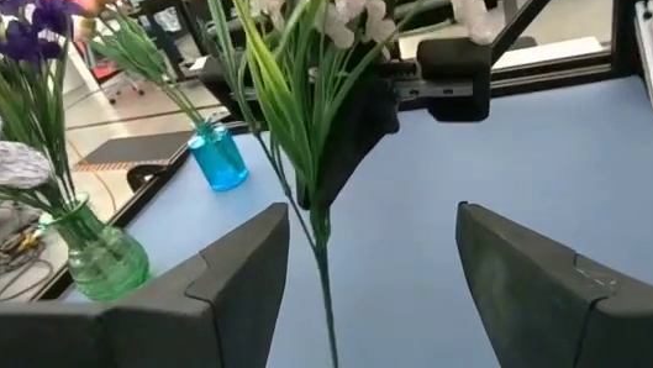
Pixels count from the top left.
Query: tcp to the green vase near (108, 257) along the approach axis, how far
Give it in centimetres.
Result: Roughly 26.3 cm.
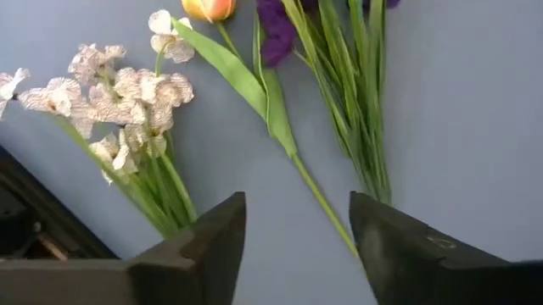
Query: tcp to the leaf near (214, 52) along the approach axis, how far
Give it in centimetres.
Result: Roughly 9.7 cm.
